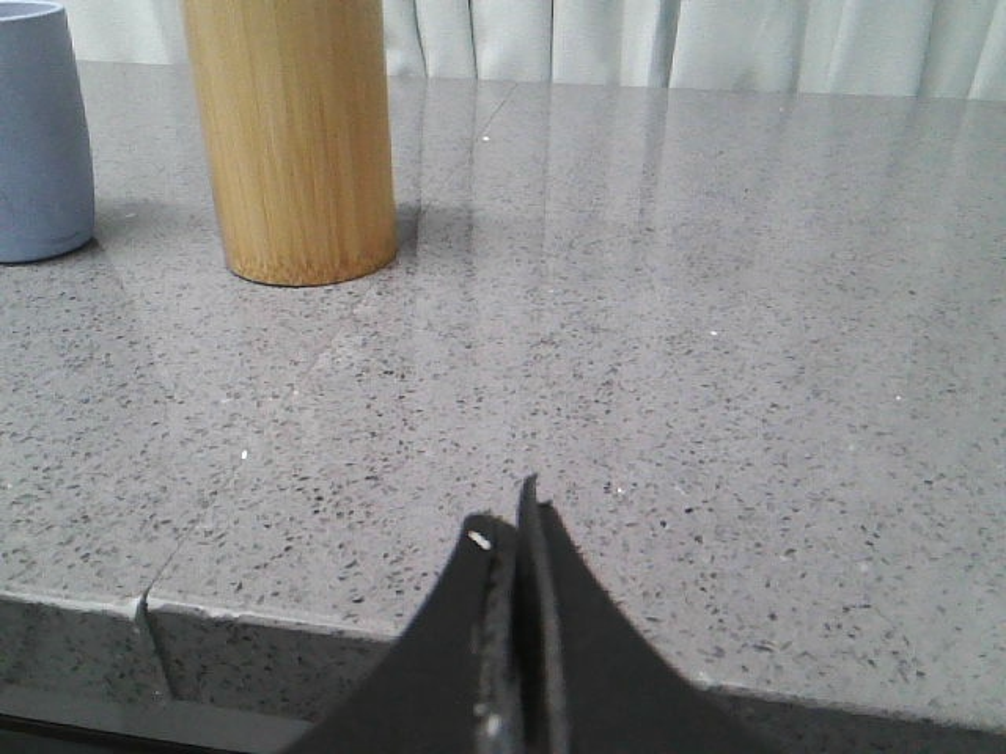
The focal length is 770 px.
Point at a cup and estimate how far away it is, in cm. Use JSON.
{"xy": [288, 71], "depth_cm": 29.8}
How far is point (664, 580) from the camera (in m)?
0.20
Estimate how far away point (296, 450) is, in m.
0.24
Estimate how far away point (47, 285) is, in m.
0.34
